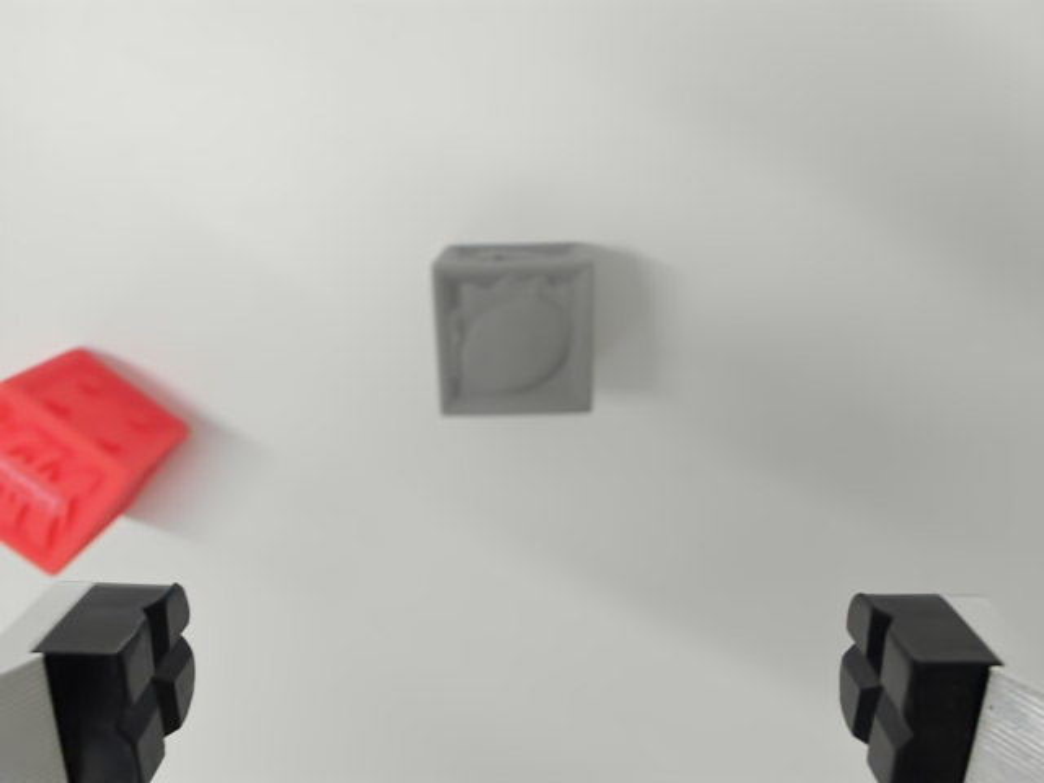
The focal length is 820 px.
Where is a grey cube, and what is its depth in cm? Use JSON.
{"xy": [513, 302], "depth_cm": 27.9}
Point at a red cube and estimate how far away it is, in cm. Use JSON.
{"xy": [85, 439], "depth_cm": 29.8}
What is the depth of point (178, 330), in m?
0.334
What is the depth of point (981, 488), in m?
0.353
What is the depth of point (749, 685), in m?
0.381
